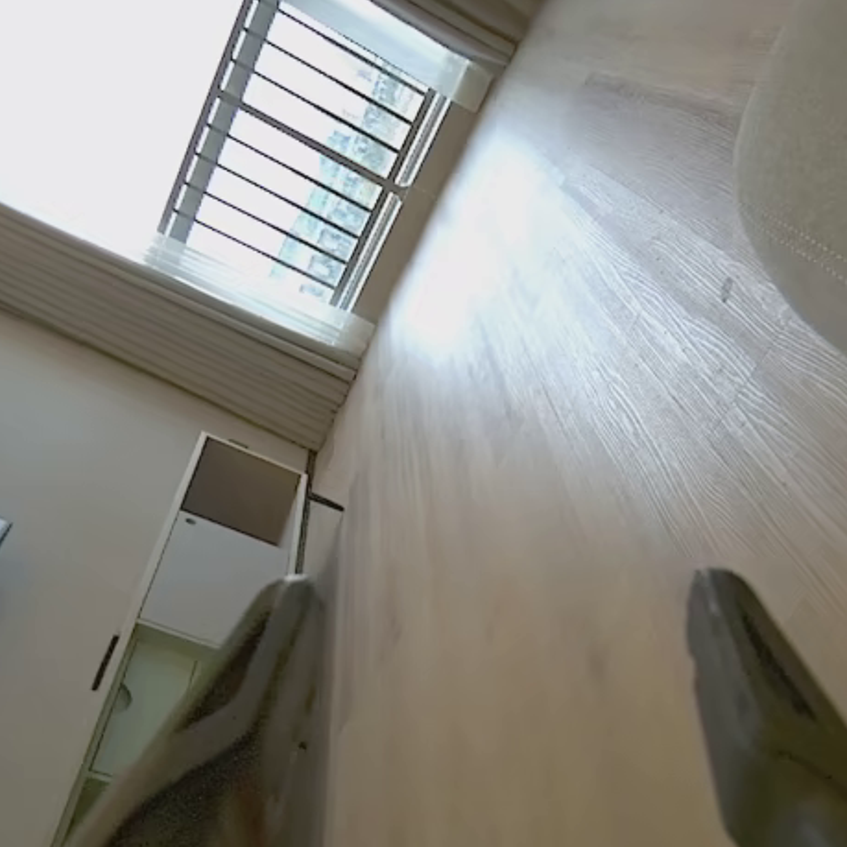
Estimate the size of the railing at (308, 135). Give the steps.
Physical span ≈ 97.5 cm
Endpoints: (255, 267), (348, 39)
Span in pixels = √((348 − 255)² + (267 − 39)²) = 246 px
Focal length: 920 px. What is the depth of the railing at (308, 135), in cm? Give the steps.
Distance from the camera = focal length × physical span ÷ span in pixels = 920 × 97.5 ÷ 246 = 364.6 cm
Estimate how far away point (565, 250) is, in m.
1.871
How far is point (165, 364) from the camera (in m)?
3.722
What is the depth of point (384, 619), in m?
2.035
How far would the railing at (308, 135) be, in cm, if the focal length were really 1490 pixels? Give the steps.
Distance from the camera = focal length × physical span ÷ span in pixels = 1490 × 97.5 ÷ 246 = 590.5 cm
